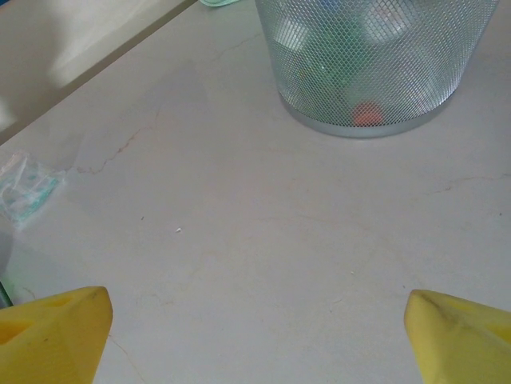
1. If someone accidentally deleted half the image and the plastic wrapper seen at <24, 187> vanished, which half went, right or left?
A) left
B) right
A
2. If a marble started at the plastic wrapper seen at <24, 187> and rolled straight toward the left edge of the photo, would it cross the photo's centre line?
A) yes
B) no
B
3. Would pulling the bin seen at <375, 64> to the left bring it closer to the centre of the photo?
A) no
B) yes
B
